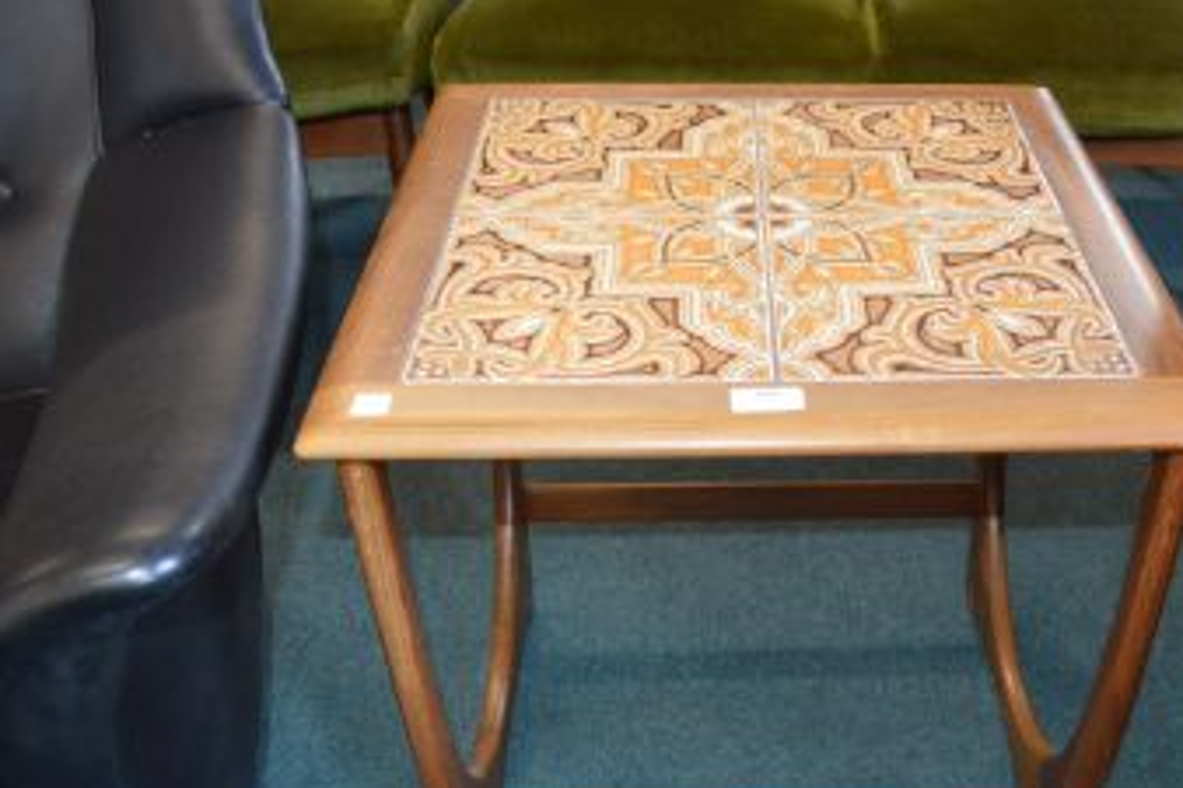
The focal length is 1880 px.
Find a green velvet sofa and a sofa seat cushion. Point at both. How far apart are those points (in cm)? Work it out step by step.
Green velvet sofa: at (862, 26), depth ≈ 250.5 cm
Sofa seat cushion: at (656, 26), depth ≈ 243.1 cm
Difference in the image plane ≈ 27.0 cm
Depth difference = 250.5 - 243.1 = 7.4 cm
Total distance = √(difference in the image plane² + depth difference²) = √(27.0² + 7.4²) = 28.0 cm
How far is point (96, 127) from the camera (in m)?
1.721
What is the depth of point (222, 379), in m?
1.432
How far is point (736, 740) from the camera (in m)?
1.941
